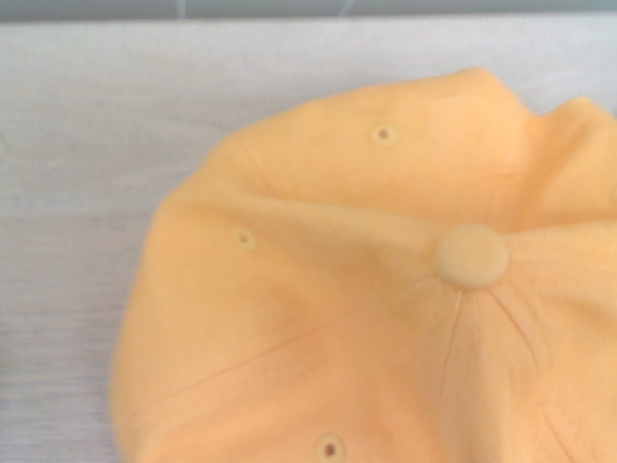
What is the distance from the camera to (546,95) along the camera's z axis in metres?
0.289

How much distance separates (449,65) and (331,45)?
2.06 inches

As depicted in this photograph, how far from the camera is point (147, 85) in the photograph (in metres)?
0.259

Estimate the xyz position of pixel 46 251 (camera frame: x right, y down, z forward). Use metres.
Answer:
(-0.097, 0.007, 0.249)

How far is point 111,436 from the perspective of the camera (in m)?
0.249

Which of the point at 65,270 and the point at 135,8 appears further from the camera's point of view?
the point at 135,8

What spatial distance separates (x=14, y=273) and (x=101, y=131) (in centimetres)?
6.2

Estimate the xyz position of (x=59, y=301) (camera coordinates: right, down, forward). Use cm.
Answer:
(-9.2, 2.6, 24.9)

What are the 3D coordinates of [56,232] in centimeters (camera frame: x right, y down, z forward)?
(-9.4, 0.0, 25.0)

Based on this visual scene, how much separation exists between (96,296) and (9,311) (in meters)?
0.030

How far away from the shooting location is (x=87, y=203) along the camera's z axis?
25.2cm

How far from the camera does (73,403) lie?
0.247 meters

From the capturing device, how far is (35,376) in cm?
24.6

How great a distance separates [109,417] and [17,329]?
4.6 cm

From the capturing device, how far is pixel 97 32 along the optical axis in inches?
10.13

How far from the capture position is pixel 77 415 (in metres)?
0.247

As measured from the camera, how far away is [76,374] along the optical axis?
0.249m

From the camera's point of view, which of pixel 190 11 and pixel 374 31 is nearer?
pixel 374 31

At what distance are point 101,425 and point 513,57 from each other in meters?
0.225
